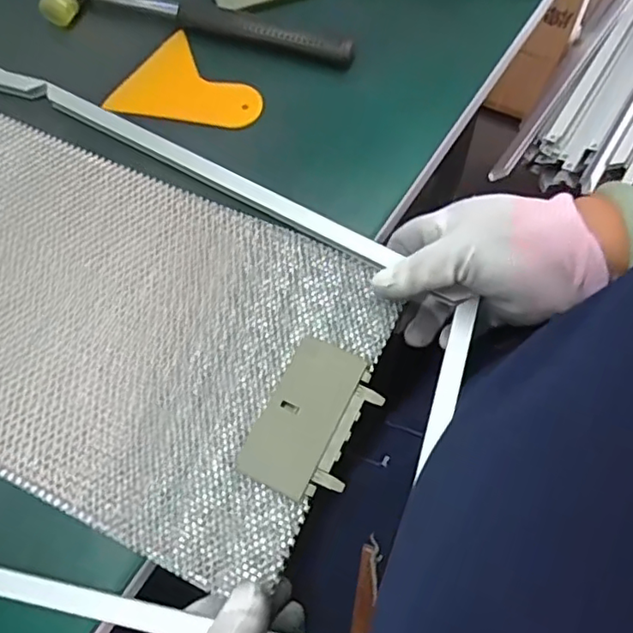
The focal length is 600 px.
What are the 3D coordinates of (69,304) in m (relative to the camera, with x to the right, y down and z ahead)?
(-0.152, -0.008, 0.369)

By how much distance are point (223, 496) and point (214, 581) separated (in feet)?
0.14

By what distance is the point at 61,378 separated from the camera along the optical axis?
0.35 metres

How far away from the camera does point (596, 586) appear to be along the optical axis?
0.15 metres

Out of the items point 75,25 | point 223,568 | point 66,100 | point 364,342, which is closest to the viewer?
point 223,568

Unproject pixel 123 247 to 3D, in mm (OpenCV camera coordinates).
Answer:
(-123, -44, 382)

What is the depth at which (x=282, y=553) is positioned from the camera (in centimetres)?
30.8

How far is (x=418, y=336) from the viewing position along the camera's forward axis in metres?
0.36

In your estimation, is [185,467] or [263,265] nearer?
[185,467]

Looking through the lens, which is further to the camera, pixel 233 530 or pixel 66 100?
pixel 66 100

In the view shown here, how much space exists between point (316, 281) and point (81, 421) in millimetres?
158

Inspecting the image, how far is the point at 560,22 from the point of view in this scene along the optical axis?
4.407 ft

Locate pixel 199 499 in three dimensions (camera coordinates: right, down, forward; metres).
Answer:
(-0.063, 0.099, 0.323)

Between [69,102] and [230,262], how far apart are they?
0.17 m

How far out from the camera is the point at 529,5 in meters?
0.45

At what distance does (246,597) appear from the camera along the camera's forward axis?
0.942ft

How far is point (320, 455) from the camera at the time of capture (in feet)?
1.06

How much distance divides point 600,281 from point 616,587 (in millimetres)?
188

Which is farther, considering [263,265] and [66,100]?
[66,100]

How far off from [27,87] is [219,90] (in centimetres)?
14.0

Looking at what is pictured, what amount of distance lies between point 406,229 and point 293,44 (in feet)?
0.55

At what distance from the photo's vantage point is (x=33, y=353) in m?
0.36

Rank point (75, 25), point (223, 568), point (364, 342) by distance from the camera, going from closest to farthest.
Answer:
point (223, 568), point (364, 342), point (75, 25)
